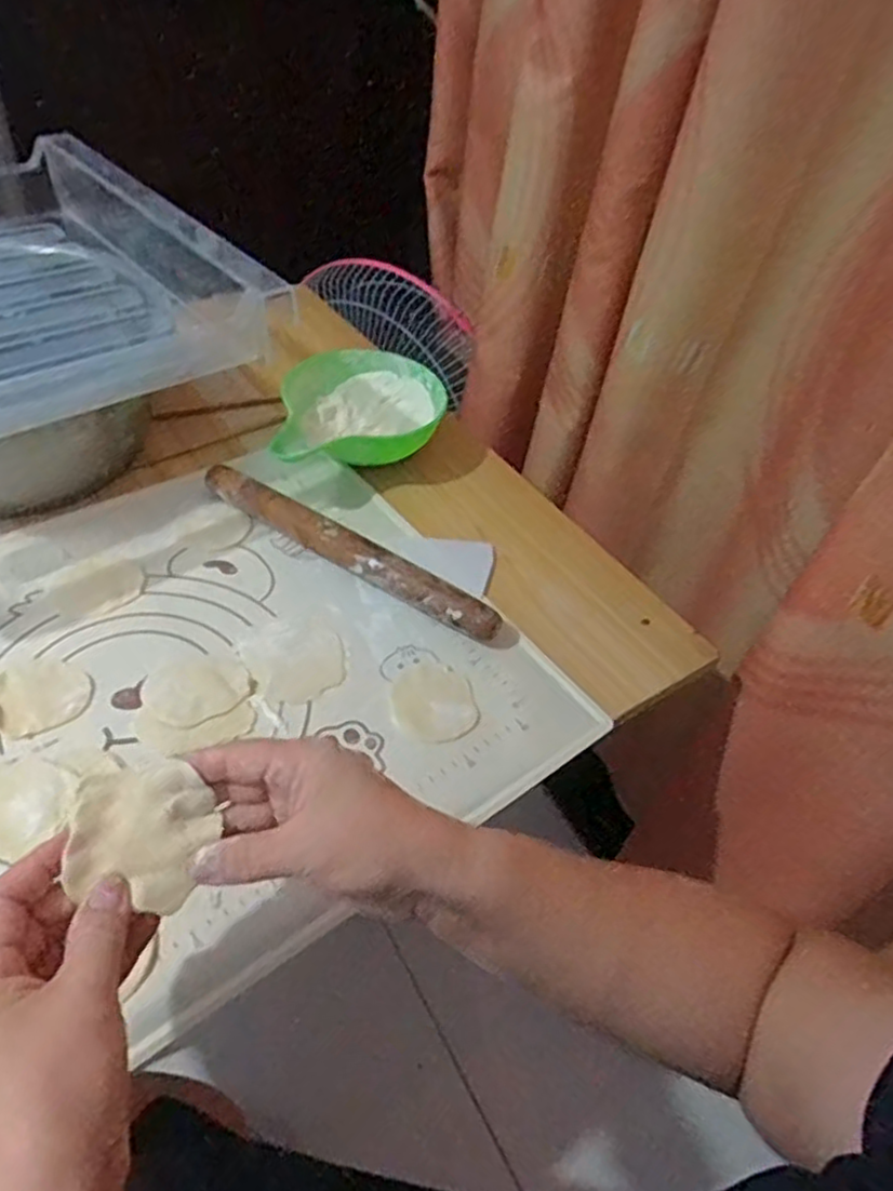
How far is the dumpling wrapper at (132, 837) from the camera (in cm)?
33.3
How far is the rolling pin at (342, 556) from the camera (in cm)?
59.7
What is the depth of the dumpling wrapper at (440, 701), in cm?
52.2
